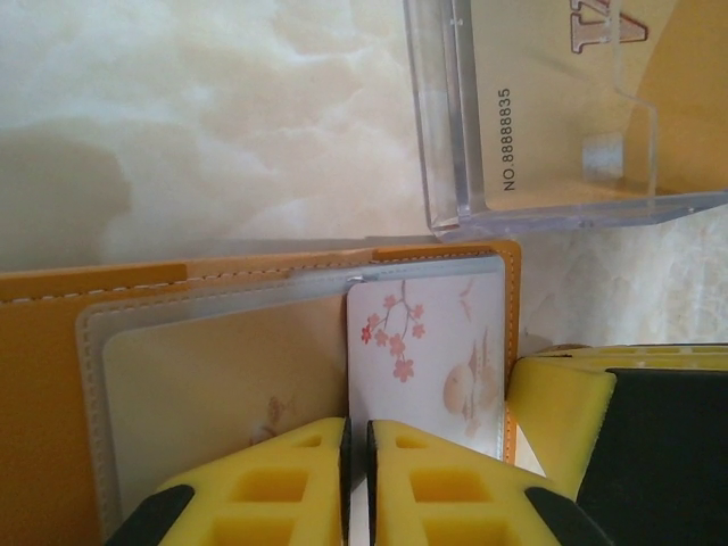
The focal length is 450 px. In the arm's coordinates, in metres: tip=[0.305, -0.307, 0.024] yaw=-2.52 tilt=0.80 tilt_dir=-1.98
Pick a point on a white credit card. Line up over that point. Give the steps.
White credit card: at (427, 354)
Spot straight below the gripper: (351, 435)
Offset right in the image ≈ 0.023 m
Offset up in the image ≈ 0.015 m
Image right, in the arm's axes = (cos(yaw), sin(yaw)) = (cos(-2.52), sin(-2.52)) = (-0.813, -0.582)
Image up, in the arm's axes = (-sin(yaw), cos(yaw)) = (0.582, -0.813)
Move = offset right × image right + offset up × image up = 0.023 × (-0.813, -0.582) + 0.015 × (0.582, -0.813) = (-0.010, -0.026) m
Goal = tip + move = (0.305, -0.307) + (-0.010, -0.026) = (0.295, -0.333) m
Length of the move = √((-0.010)² + (-0.026)²) = 0.028 m
Lined up before moving (within 0.02 m)? 0.028 ≥ 0.02, so no
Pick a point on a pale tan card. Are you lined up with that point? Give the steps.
Pale tan card: at (206, 388)
Spot straight below the gripper: (351, 435)
Offset right in the image ≈ -0.030 m
Offset up in the image ≈ 0.017 m
Image right, in the arm's axes = (cos(yaw), sin(yaw)) = (cos(-2.52), sin(-2.52)) = (-0.813, -0.582)
Image up, in the arm's axes = (-sin(yaw), cos(yaw)) = (0.582, -0.813)
Move = offset right × image right + offset up × image up = -0.030 × (-0.813, -0.582) + 0.017 × (0.582, -0.813) = (0.034, 0.004) m
Goal = tip + move = (0.305, -0.307) + (0.034, 0.004) = (0.339, -0.303) m
Length of the move = √(0.034² + 0.004²) = 0.034 m
Lined up (within 0.02 m)? 0.034 ≥ 0.02, so no
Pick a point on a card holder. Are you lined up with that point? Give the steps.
Card holder: at (46, 377)
Spot straight below the gripper: (351, 435)
Offset right in the image ≈ -0.053 m
Offset up in the image ≈ 0.022 m
Image right, in the arm's axes = (cos(yaw), sin(yaw)) = (cos(-2.52), sin(-2.52)) = (-0.813, -0.582)
Image up, in the arm's axes = (-sin(yaw), cos(yaw)) = (0.582, -0.813)
Move = offset right × image right + offset up × image up = -0.053 × (-0.813, -0.582) + 0.022 × (0.582, -0.813) = (0.056, 0.013) m
Goal = tip + move = (0.305, -0.307) + (0.056, 0.013) = (0.361, -0.294) m
Length of the move = √(0.056² + 0.013²) = 0.057 m
Lined up (within 0.02 m)? 0.057 ≥ 0.02, so no
